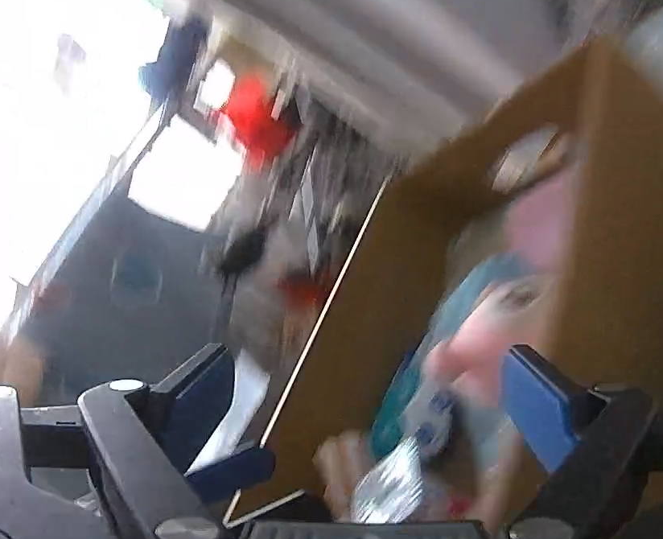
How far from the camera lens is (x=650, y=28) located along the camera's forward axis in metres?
0.51

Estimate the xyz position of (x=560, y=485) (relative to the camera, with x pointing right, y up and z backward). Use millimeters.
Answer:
(27, -27, -67)

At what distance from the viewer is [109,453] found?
0.249ft

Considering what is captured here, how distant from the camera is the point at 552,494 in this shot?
6.5 cm

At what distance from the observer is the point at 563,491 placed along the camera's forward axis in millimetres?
65

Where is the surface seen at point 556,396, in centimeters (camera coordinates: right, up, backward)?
(3.9, -2.3, -10.0)

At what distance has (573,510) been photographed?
0.06 m

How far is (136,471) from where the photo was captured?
0.07 metres

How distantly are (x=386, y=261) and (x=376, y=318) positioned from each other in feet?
0.20

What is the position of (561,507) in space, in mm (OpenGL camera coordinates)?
(26, -28, -62)

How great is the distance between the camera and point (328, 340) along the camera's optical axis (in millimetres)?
568

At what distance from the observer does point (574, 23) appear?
1.62 metres

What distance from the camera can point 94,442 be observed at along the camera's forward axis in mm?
80
